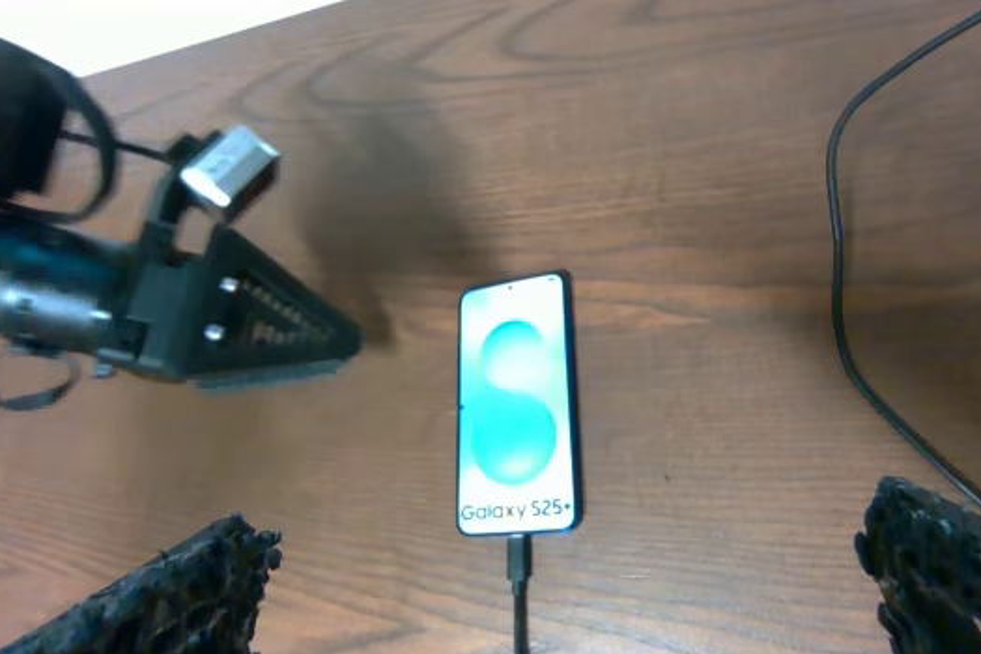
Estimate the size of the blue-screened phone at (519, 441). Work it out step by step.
Actual size ≈ 15.5 cm
Edges: (519, 279), (519, 531)
Apparent size = 531 - 279 = 252 px
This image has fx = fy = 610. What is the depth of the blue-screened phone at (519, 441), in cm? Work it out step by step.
Depth = focal length * actual size / apparent size = 610 * 15.5 / 252 = 37.5 cm
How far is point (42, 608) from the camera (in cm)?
45.3
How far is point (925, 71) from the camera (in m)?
0.354
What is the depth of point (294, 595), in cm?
38.4
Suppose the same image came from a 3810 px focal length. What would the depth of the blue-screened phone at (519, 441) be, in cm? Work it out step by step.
Depth = focal length * actual size / apparent size = 3810 * 15.5 / 252 = 234.3 cm
